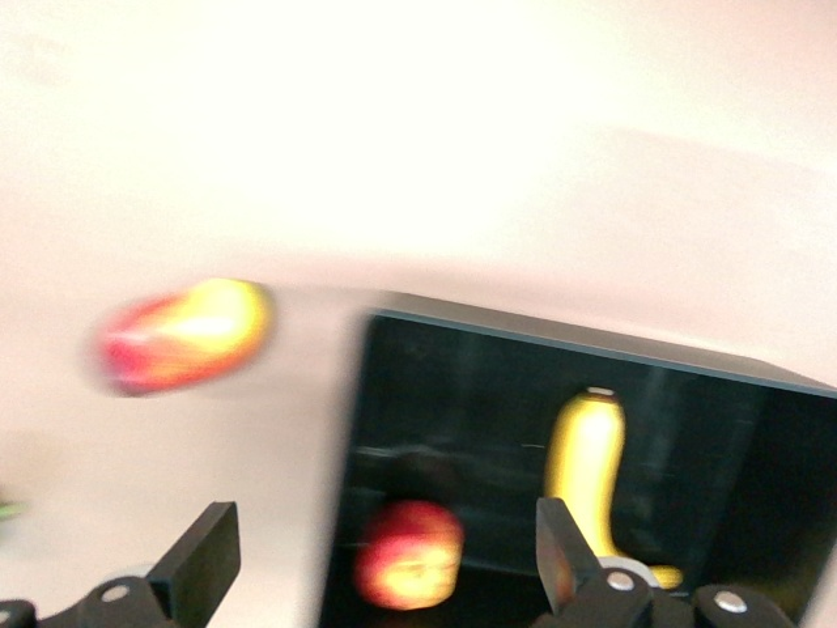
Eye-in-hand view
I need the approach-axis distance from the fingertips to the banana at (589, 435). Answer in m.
0.213
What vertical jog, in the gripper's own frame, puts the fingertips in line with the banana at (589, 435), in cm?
down: 4.3
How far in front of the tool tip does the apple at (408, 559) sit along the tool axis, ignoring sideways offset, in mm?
194
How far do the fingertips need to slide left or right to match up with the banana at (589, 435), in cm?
right: 13.5
